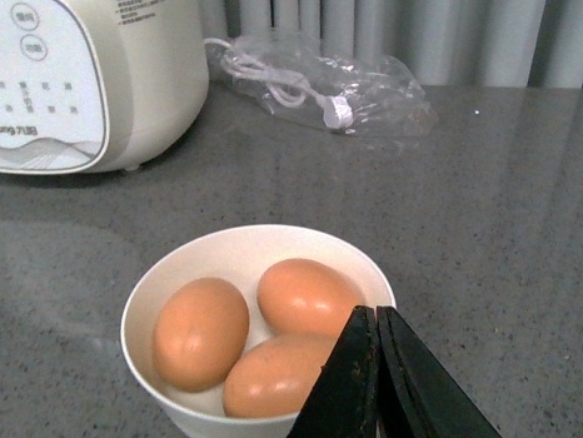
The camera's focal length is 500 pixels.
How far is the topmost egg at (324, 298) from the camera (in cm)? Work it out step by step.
Physical size ≈ 5.2 cm
Opposite edges: (258, 292), (364, 302)
Size in the image = √((364 - 258)² + (302 - 292)²) = 106 px
Depth = focal length × physical size / size in the image = 500 × 5.2 / 106 = 24.5 cm
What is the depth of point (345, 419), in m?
0.07
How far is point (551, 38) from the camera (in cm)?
61.1
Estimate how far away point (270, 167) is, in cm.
42.7
